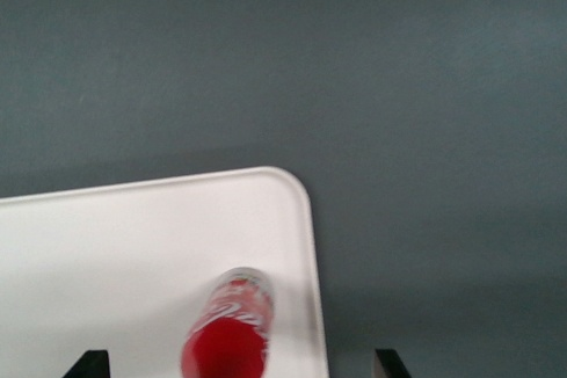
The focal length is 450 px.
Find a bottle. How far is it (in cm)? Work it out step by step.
Location: (225, 349)
Edge pixels: (181, 361), (260, 376)
Apparent size = sqrt((260 - 181)^2 + (376 - 361)^2) = 80 px
Physical size ≈ 4.5 cm
Depth = focal length * physical size / apparent size = 450 * 4.5 / 80 = 25.3 cm
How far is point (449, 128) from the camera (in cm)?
35.1
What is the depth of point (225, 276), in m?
0.369
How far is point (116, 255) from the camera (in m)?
0.372
